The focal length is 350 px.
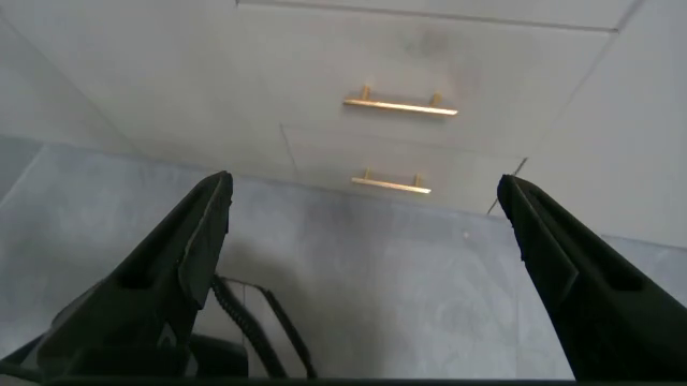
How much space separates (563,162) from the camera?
1.911ft

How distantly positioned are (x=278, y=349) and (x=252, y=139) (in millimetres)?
408

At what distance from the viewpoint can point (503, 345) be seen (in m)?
0.698

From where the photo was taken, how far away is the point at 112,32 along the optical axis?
51.8 cm

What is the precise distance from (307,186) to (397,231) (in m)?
0.253

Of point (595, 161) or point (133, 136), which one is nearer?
point (595, 161)

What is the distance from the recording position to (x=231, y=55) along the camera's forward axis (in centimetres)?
51.1

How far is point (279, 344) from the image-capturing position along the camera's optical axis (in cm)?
55.1

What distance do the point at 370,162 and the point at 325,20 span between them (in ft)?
1.093

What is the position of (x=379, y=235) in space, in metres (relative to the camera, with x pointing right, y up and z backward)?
(0.091, -0.104, -0.827)

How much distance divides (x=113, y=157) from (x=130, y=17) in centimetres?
66.5

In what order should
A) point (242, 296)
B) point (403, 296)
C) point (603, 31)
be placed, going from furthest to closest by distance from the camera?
1. point (403, 296)
2. point (242, 296)
3. point (603, 31)

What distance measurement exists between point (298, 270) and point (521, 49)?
0.617 m

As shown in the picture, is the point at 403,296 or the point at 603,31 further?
the point at 403,296

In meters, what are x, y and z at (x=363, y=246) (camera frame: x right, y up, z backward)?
(0.053, -0.128, -0.820)

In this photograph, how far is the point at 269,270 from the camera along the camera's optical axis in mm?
819

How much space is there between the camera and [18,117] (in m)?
0.865

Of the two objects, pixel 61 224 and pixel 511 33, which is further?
pixel 61 224

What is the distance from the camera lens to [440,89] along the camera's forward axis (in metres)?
0.486

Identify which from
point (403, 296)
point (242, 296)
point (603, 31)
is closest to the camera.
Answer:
point (603, 31)

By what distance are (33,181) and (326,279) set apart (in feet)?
2.991

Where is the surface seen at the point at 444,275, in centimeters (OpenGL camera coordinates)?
(22.9, -18.5, -77.2)

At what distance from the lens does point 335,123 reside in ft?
2.015
